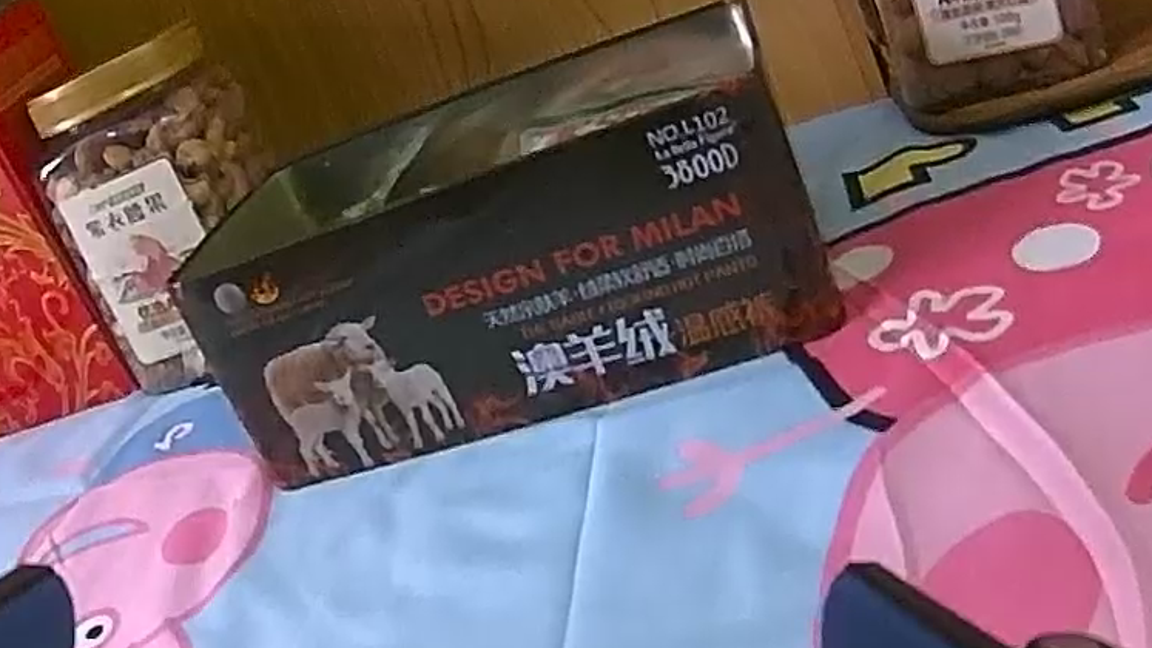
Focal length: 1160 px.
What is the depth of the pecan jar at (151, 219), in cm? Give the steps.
Real size ≈ 9.8 cm
Endpoints: (77, 258), (262, 163)
Size in the image = √((262 − 77)² + (258 − 163)²) = 208 px
Depth = focal length × real size / size in the image = 1160 × 9.8 / 208 = 54.7 cm
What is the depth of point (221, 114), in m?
0.53
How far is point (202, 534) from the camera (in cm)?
39.2
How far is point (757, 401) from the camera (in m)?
0.32
